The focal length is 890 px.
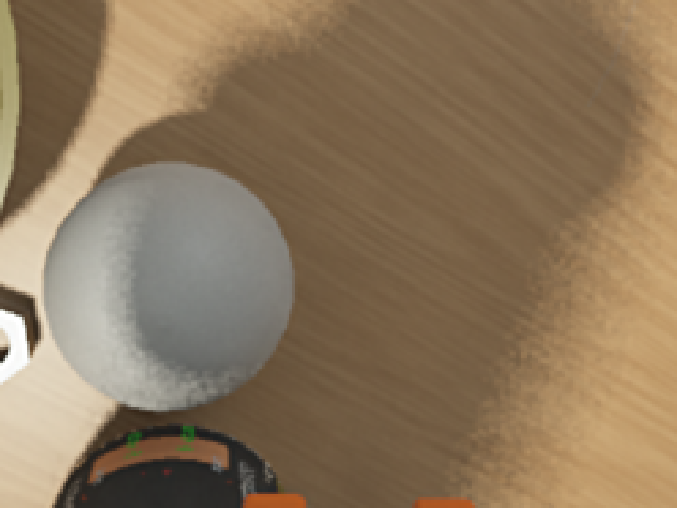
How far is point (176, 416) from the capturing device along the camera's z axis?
0.245 meters

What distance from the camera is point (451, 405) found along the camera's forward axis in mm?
256

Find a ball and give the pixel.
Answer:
(167, 285)

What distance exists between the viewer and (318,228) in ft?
0.786

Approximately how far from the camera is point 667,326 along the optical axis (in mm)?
260

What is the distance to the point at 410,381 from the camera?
252 mm

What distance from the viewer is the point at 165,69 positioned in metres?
0.225

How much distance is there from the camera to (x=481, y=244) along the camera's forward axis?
0.810 ft

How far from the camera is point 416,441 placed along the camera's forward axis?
256mm

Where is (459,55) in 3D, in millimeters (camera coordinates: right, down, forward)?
(33, -53, 235)
